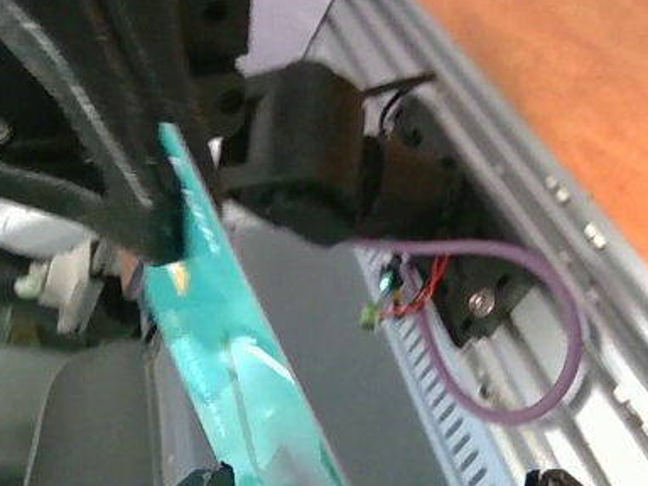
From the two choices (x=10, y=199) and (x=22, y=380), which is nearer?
(x=10, y=199)

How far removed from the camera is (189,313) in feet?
0.367

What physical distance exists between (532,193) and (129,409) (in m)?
0.666

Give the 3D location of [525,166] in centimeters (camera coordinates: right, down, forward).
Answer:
(11.9, -4.5, 38.4)

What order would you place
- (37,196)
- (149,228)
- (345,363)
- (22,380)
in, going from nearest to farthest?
(149,228) → (37,196) → (345,363) → (22,380)

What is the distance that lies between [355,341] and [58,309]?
40.77 inches

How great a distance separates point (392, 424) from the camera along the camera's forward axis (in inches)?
16.90

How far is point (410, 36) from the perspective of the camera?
1.729 ft

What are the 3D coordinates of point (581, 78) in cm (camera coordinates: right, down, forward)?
(14.0, -9.0, 35.5)

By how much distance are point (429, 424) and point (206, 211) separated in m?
0.325

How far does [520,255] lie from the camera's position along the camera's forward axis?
1.134ft

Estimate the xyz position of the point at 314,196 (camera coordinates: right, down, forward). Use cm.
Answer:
(-0.4, -2.3, 34.0)

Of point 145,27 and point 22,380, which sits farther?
point 22,380

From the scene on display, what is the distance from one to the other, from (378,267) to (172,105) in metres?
0.375

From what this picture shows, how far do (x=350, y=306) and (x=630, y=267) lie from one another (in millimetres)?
241

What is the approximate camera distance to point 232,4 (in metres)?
0.181

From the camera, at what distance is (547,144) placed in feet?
1.206

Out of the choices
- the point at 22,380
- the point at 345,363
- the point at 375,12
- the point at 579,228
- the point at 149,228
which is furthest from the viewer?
the point at 22,380

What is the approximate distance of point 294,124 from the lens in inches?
13.35

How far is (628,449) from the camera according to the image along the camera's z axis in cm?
28.0

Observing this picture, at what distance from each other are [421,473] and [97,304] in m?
1.076

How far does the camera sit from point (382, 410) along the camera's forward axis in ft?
1.450

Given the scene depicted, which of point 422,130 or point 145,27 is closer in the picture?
point 145,27
